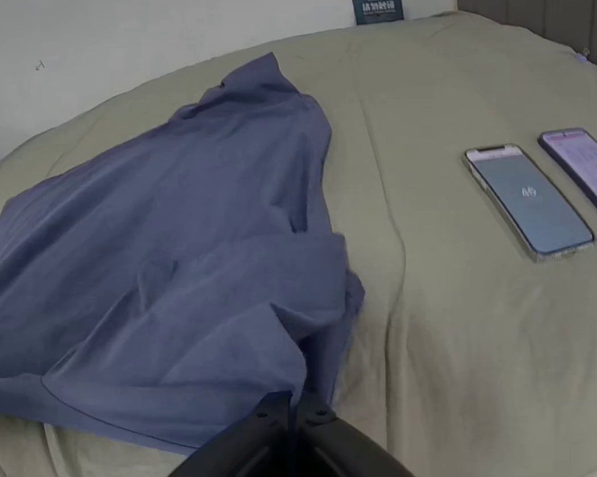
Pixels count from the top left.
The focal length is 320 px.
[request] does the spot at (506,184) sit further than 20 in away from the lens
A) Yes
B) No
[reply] B) No
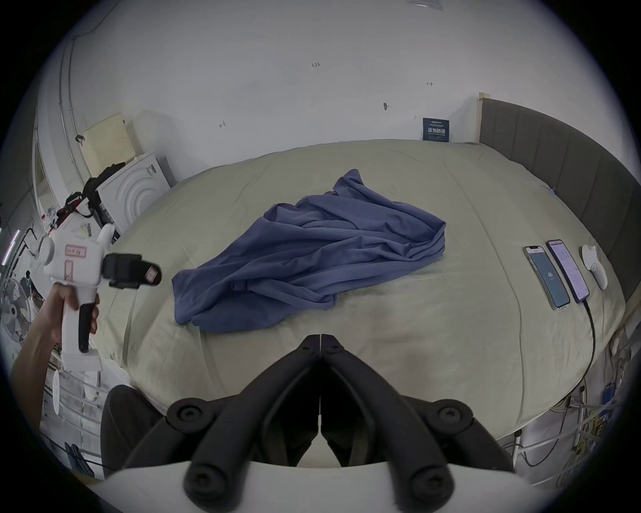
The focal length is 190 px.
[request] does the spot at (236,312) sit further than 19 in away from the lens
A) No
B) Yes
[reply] A) No
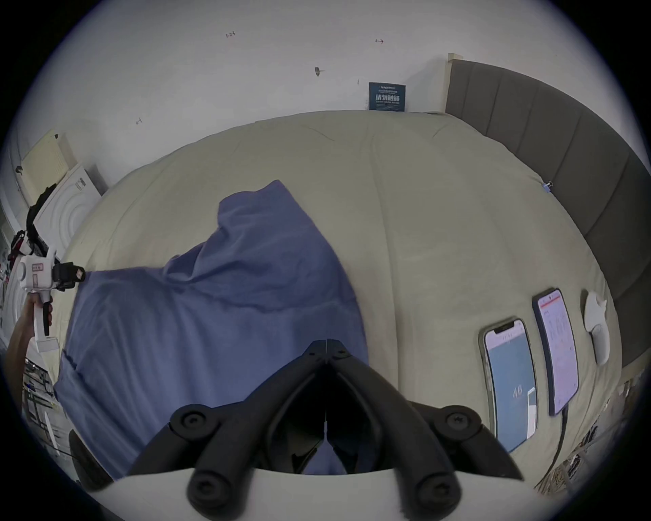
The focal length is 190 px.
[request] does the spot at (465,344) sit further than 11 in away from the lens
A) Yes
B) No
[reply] B) No
